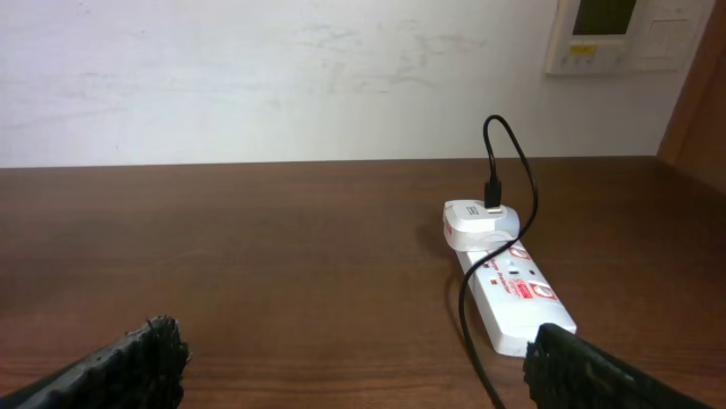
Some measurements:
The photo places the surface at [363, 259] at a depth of 39.4 cm.
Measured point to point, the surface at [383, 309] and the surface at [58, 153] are 61.1 cm apart.
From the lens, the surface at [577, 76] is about 57.4 cm away.
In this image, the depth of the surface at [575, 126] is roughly 61.6 cm.
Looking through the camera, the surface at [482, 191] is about 53.2 cm away.
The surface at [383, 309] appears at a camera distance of 33.1 cm.
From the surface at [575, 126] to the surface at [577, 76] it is 8.4 cm.
